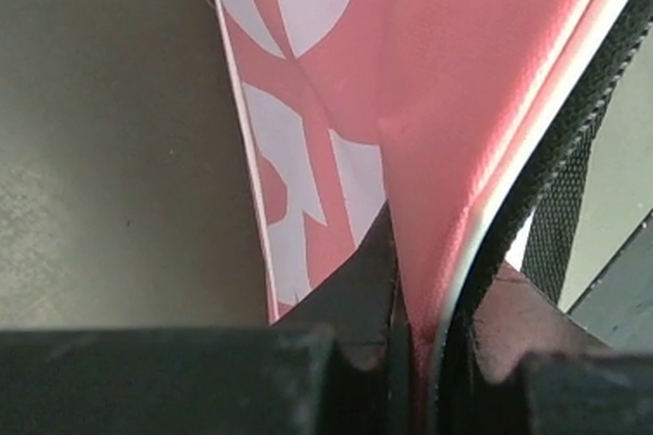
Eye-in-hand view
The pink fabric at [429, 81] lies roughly 6.0 centimeters from the fingertips.
